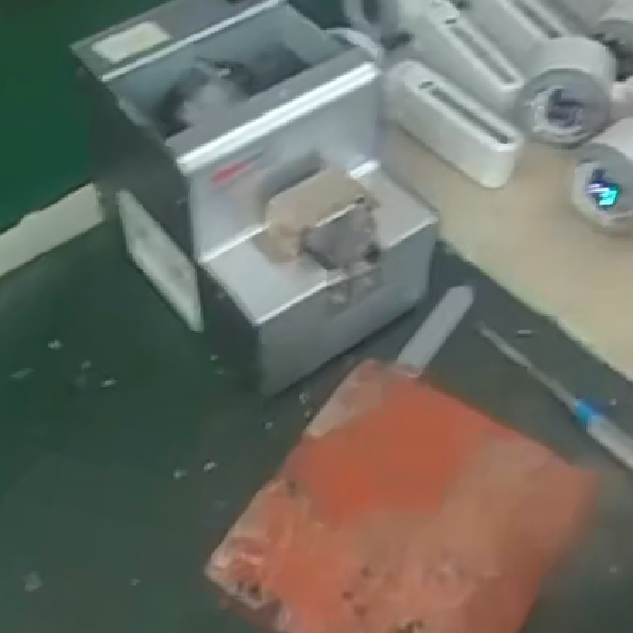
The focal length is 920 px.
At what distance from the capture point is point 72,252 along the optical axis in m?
0.587

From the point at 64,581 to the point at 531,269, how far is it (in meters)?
0.338

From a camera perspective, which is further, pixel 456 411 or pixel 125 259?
pixel 125 259

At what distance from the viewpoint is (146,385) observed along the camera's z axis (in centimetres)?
53.3

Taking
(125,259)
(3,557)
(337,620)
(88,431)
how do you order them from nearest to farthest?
(337,620) < (3,557) < (88,431) < (125,259)

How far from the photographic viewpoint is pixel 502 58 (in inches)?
26.08

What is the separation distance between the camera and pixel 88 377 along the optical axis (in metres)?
0.534

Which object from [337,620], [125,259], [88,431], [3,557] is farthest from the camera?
[125,259]

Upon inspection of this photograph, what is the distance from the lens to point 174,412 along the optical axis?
20.60 inches

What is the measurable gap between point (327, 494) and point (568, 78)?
1.117ft

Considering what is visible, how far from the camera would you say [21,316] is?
1.800 feet

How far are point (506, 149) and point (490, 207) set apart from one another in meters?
0.039

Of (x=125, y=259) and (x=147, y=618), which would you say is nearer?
(x=147, y=618)

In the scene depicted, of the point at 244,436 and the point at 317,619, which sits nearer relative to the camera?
the point at 317,619

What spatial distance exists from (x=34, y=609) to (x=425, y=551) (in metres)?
0.194

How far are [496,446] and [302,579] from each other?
0.123 metres

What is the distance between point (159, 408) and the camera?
0.525 metres

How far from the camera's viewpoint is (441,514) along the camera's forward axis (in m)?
0.447

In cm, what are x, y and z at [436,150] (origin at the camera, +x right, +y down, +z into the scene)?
(8.0, -11.2, 62.7)

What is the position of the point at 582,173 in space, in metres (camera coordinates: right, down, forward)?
(0.166, -0.090, 0.593)

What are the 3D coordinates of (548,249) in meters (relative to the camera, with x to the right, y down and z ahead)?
(0.148, -0.043, 0.604)

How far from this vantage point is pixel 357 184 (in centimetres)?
50.2

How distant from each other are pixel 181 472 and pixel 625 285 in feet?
0.972
